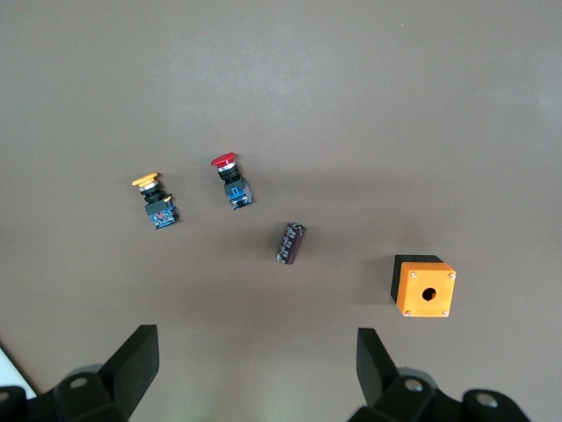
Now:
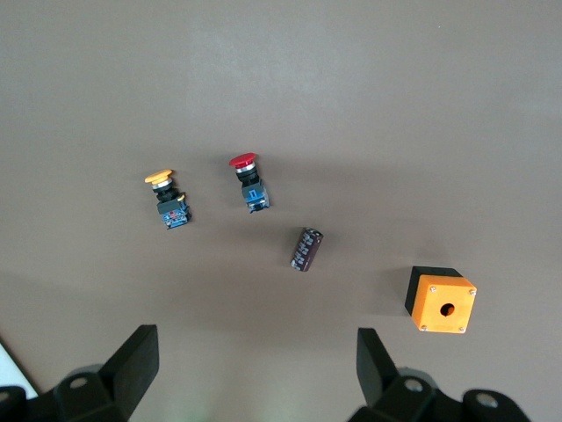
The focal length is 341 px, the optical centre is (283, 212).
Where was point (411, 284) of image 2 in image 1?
[395, 272]
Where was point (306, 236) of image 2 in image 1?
[288, 230]
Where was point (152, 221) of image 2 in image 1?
[141, 222]
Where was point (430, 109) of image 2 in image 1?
[400, 102]
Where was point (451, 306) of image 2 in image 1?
[433, 290]
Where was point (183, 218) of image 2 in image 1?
[171, 218]
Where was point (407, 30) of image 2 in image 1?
[371, 29]
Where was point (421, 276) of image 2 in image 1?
[403, 263]
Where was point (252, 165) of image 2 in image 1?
[232, 164]
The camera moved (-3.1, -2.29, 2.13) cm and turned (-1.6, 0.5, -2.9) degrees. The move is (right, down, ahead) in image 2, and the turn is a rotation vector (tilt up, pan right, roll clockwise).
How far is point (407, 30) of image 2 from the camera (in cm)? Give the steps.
Same point in image 1: (371, 29)
Lens distortion: small
With the camera's turn undone = (371, 29) rotated by (1.6, -0.5, 2.9) degrees = (379, 22)
Shift in x = 379 − 407 = -28 px
Pixels from centre = 379 − 283 = 96 px
Depth = (focal length × move right − pixels from centre × move ahead) / shift = (341 × (-3.1) − 96 × 2.13) / (-28) = (-1057.1 − 204.48) / (-28) = -1261.58 / (-28) = 45.1 cm
